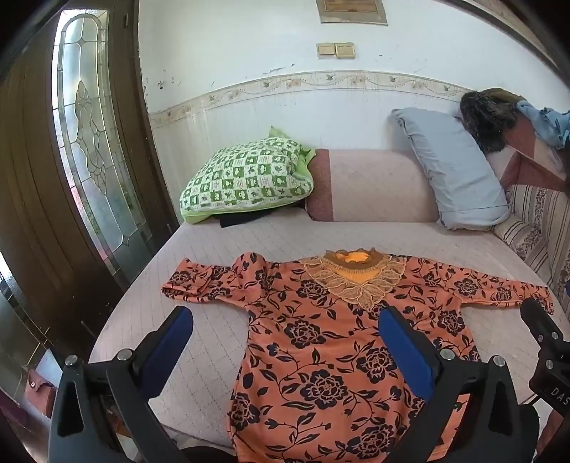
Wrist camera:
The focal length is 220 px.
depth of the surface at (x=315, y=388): 28.7 cm
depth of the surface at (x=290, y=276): 52.0 cm
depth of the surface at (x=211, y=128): 97.1 cm
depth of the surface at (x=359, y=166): 73.6 cm
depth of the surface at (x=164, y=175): 111.5 cm
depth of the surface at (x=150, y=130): 92.1 cm
